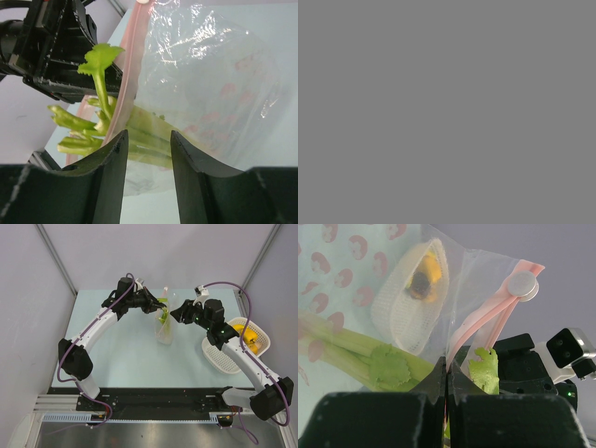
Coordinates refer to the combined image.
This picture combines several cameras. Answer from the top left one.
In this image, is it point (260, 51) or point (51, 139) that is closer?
point (260, 51)

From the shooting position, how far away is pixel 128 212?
449mm

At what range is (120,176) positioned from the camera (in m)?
0.107

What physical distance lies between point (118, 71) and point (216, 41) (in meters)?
0.416

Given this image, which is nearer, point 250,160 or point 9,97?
point 250,160

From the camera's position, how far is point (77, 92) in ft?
0.601

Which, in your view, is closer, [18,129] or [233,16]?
[233,16]

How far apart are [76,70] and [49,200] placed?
6.44 inches

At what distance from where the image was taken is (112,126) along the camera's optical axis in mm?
164

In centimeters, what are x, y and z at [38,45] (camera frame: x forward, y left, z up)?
(17.5, 10.7, 6.4)

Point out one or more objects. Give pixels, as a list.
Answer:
- white-and-green leek [149, 133]

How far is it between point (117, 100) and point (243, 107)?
33.2 centimetres

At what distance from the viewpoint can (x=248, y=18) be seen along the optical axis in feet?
1.576

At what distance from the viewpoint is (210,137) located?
418 millimetres

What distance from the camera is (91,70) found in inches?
6.57

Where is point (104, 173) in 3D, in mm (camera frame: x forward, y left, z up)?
(73, 18, -25)

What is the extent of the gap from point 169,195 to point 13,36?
15.70 inches

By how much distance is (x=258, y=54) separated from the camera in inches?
16.95
